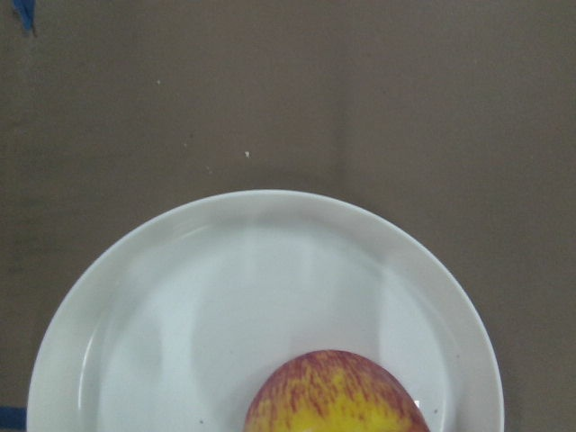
Give me the range from the camera to the surface at (268, 55).
=> 7.1 inches.
What's the range from the camera to the surface at (242, 401)?
=> 6.9 inches.
Find the depth of the surface at (310, 177).
=> 7.1 inches.
